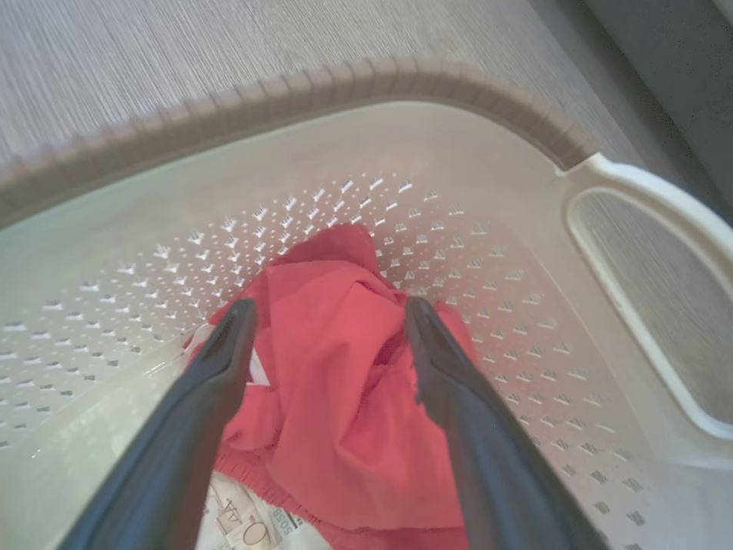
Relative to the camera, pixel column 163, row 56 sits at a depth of 25.0 centimeters.
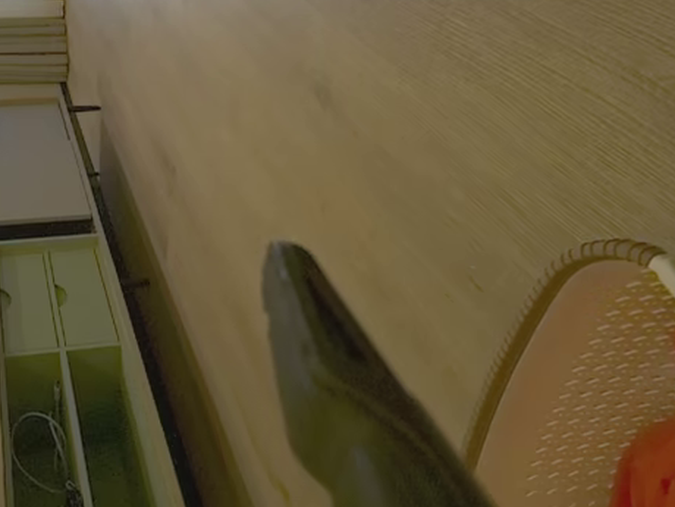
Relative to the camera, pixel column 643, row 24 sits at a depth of 59.3 centimeters.
